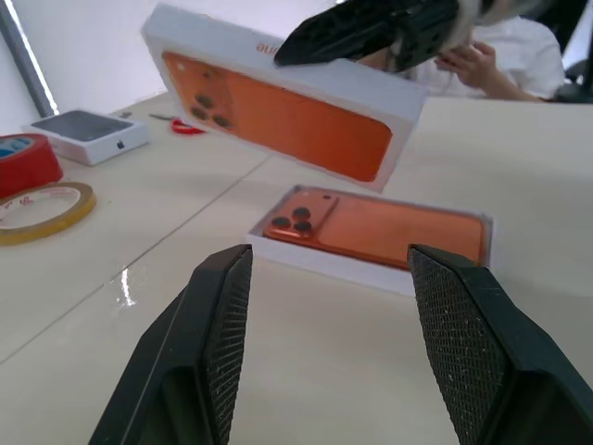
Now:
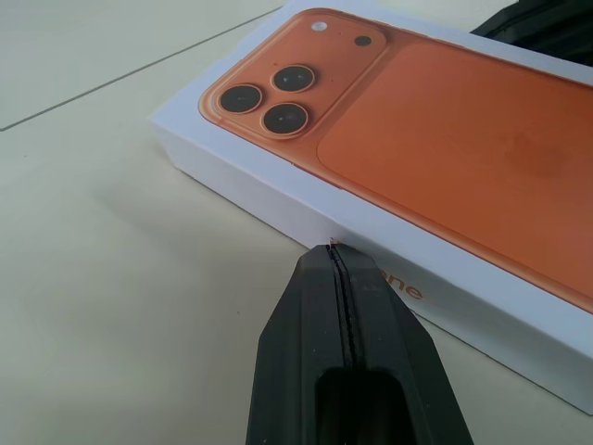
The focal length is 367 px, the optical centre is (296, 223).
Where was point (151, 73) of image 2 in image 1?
[219, 201]
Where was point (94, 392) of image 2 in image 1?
[254, 324]
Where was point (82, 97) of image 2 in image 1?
[189, 219]
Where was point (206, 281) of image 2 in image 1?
[283, 283]
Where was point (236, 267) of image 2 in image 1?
[295, 276]
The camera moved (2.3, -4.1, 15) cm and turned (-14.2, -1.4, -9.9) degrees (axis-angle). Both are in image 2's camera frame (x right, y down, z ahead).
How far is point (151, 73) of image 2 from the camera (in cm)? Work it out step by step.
Match in image 1: (219, 201)
Lens distortion: small
With the camera's turn undone = (219, 201) rotated by (14.2, 1.4, 9.9) degrees = (238, 94)
Parallax in x = 238 − 151 = 87 px
Pixels from centre = 238 − 296 = -58 px
Depth = (focal length × move right − pixels from centre × move ahead) / parallax = (367 × 2.3 − (-58) × 15) / 87 = (844.1 − (-870)) / 87 = 1714.1 / 87 = 19.7 cm
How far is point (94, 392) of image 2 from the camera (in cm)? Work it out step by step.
Match in image 1: (254, 324)
Lens distortion: small
With the camera's turn undone = (254, 324) rotated by (14.2, 1.4, 9.9) degrees = (256, 223)
Parallax in y = 223 − 392 = -169 px
Pixels from centre = 223 − 223 = 0 px
Depth = (focal length × move down − pixels from centre × move ahead) / parallax = (367 × (-4.1) − 0 × 15) / (-169) = (-1504.7 − 0) / (-169) = -1504.7 / (-169) = 8.9 cm
